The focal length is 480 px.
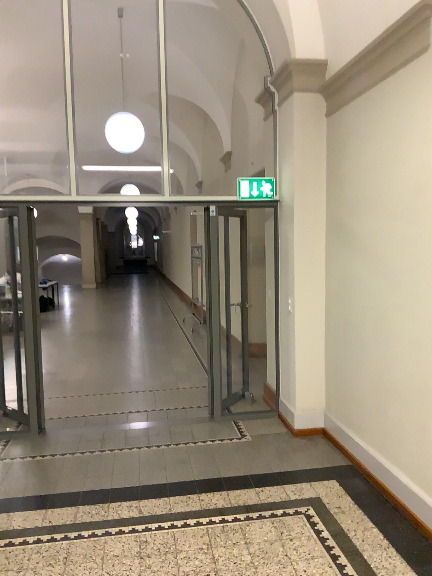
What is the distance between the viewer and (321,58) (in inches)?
157

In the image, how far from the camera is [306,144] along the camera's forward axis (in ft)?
13.5

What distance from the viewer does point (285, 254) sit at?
4.25 metres

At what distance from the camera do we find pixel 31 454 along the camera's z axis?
3.96m

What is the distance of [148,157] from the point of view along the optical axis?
452 cm

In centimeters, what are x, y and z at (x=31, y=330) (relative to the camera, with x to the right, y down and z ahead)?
(-180, 48, 468)

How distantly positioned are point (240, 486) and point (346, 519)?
771mm

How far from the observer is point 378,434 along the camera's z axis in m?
3.35

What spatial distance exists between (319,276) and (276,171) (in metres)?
1.05

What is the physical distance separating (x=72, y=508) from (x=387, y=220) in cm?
281

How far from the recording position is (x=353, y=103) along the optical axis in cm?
359

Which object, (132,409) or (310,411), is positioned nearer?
(310,411)

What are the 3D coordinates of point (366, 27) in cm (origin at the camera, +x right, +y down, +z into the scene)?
(105, -176, 330)

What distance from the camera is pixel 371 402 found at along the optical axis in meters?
3.45

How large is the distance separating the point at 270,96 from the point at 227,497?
12.1 feet

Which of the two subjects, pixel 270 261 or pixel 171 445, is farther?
pixel 270 261

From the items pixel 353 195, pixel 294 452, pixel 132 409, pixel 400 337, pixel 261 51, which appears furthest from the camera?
pixel 132 409

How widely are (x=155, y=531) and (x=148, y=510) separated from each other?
224mm

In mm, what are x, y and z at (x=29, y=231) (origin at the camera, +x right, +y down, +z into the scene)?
(-1780, -478, 4570)

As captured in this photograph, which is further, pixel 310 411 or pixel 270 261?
pixel 270 261

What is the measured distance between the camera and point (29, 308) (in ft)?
15.5

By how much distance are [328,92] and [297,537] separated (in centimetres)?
330

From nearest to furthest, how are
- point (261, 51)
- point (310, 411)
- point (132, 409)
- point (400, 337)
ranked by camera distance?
point (400, 337) → point (310, 411) → point (261, 51) → point (132, 409)
